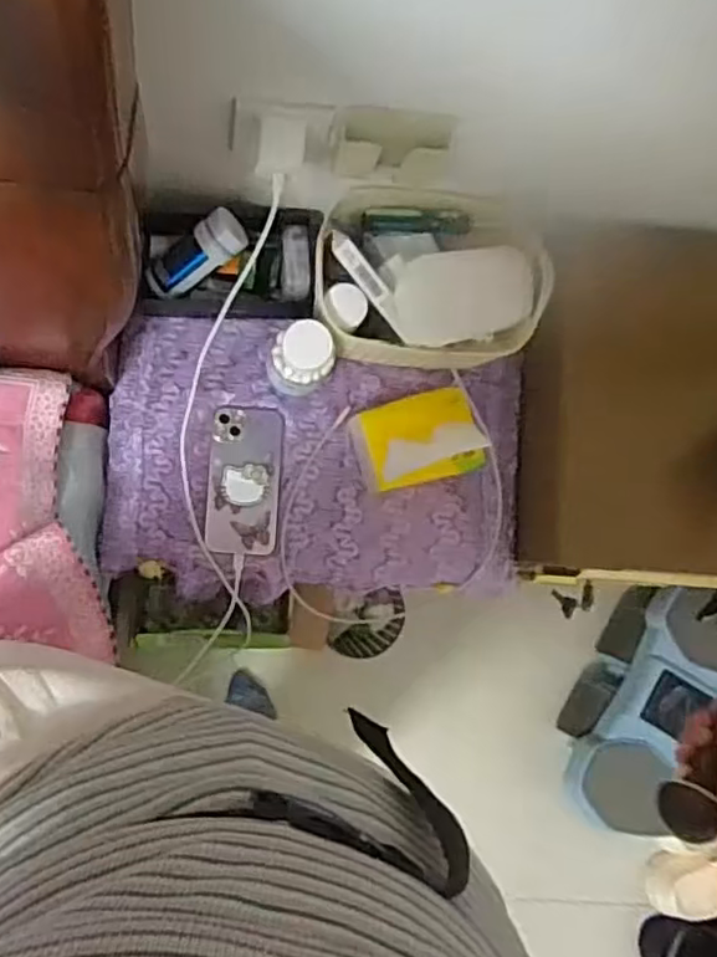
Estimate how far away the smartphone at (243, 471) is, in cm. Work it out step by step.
Edges: (249, 406), (238, 555)
Physical size across the view ≈ 16.5 cm
Size in the image = sqrt((249 - 238)^2 + (555 - 406)^2) = 149 px
Focal length ≈ 770 px
Depth = focal length * physical size / size in the image = 770 * 16.5 / 149 = 85.3 cm
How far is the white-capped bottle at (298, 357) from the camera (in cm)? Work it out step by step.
Edges: (302, 318), (302, 395)
Physical size across the view ≈ 8.0 cm
Size in the image = 395 - 318 = 77 px
Depth = focal length * physical size / size in the image = 770 * 8.0 / 77 = 80.0 cm
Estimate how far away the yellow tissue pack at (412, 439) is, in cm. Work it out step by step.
Edges: (364, 465), (485, 432)
Physical size across the view ≈ 13.4 cm
Size in the image = sqrt((485 - 364)^2 + (465 - 432)^2) = 125 px
Depth = focal length * physical size / size in the image = 770 * 13.4 / 125 = 82.5 cm
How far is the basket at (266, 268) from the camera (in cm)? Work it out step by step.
Edges: (144, 258), (312, 265)
Physical size across the view ≈ 18.7 cm
Size in the image = sqrt((312 - 144)^2 + (265 - 258)^2) = 168 px
Depth = focal length * physical size / size in the image = 770 * 18.7 / 168 = 85.7 cm
